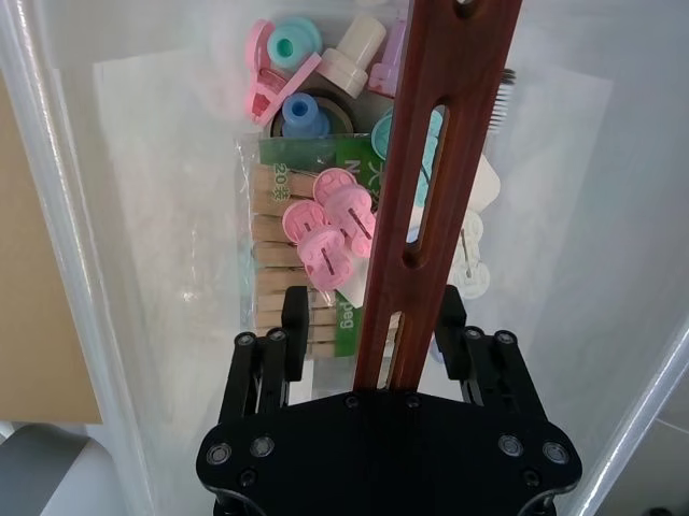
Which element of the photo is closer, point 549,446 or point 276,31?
point 549,446

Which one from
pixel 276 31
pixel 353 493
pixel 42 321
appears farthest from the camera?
pixel 42 321

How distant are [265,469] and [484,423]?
0.059 m

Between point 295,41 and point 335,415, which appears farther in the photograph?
point 295,41

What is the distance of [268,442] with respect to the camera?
0.110 m

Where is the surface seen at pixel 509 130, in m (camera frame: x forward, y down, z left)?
(0.231, -0.070, -0.092)

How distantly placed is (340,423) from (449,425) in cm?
3.0

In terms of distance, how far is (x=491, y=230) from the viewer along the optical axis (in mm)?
265

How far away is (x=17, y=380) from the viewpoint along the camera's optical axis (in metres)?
0.402

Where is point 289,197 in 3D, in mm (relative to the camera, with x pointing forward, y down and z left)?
(228, -33, 29)

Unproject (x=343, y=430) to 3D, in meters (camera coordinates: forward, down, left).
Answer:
(0.113, 0.046, 0.000)

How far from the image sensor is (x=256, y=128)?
229 mm

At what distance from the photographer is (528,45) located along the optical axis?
0.208 m

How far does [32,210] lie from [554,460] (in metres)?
0.361

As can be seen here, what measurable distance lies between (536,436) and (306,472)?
0.061m

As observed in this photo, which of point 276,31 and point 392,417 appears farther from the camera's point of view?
point 276,31

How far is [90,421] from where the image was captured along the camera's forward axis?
431 millimetres

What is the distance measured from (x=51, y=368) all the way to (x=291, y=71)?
0.368 m

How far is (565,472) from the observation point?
0.102 metres

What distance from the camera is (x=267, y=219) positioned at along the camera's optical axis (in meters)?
0.234

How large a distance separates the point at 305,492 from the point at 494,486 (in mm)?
45

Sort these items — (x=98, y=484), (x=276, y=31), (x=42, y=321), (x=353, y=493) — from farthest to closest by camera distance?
(x=98, y=484) → (x=42, y=321) → (x=276, y=31) → (x=353, y=493)

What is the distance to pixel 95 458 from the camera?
49.4 centimetres
